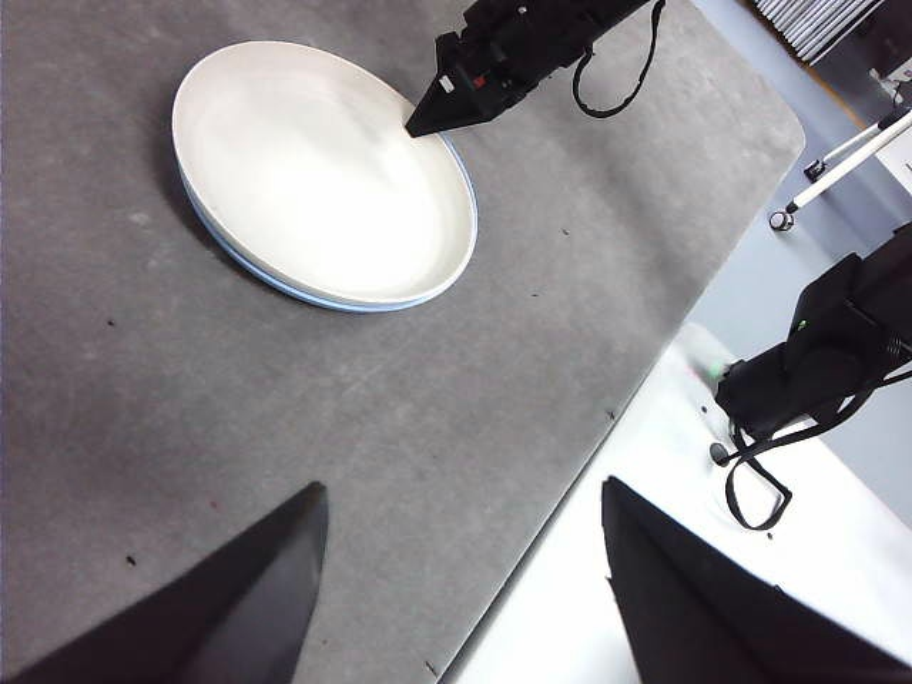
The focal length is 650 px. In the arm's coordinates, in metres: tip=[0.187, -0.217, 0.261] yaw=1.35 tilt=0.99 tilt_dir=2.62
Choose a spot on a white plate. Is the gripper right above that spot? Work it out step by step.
White plate: pixel (321, 171)
Spot straight below the gripper: (262, 657)
Gap right in the image ≈ -0.014 m (measured parallel to the ground, though from here the point appears right of the landing spot)
Gap up in the image ≈ 0.298 m
Image right, in the arm's axes = (cos(yaw), sin(yaw)) = (cos(1.35), sin(1.35)) = (0.219, 0.976)
Image up, in the arm's axes = (-sin(yaw), cos(yaw)) = (-0.976, 0.219)
Move = gap right * image right + gap up * image up = -0.014 * (0.219, 0.976) + 0.298 * (-0.976, 0.219) = (-0.294, 0.052) m
New position = tip + move = (0.187, -0.217) + (-0.294, 0.052) = (-0.107, -0.165) m
Length of the move = sqrt((-0.294)^2 + 0.052^2) = 0.299 m
Lined up (within 0.02 m)? 0.299 >= 0.02, so no
